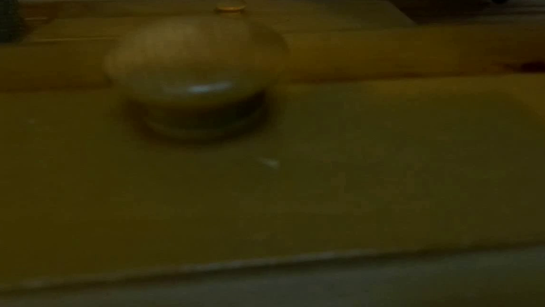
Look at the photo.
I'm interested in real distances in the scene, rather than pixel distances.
pixel (294, 306) ↔ pixel (154, 250) distance	3 cm
measured depth of pixel (154, 250)	6 cm
pixel (186, 138) distance to camera	8 cm
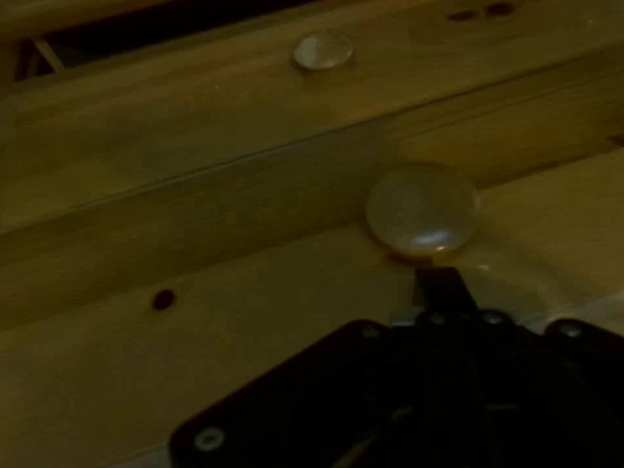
pixel (205, 31) ↔ pixel (410, 90) distance	20 cm
measured depth of pixel (21, 210)	33 cm
pixel (331, 19) distance to camera	41 cm
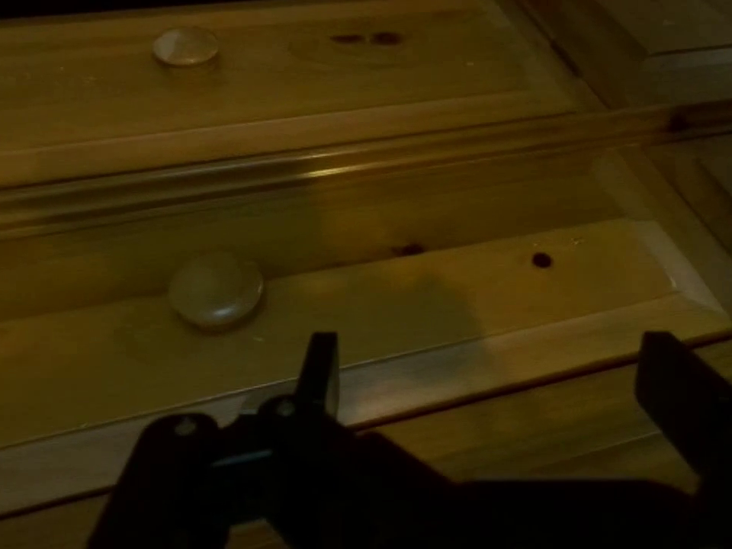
the closed top drawer at (367, 313) ↔ pixel (469, 204) distance	11 cm
measured depth of the closed top drawer at (367, 313)	29 cm
pixel (622, 183) distance to camera	36 cm
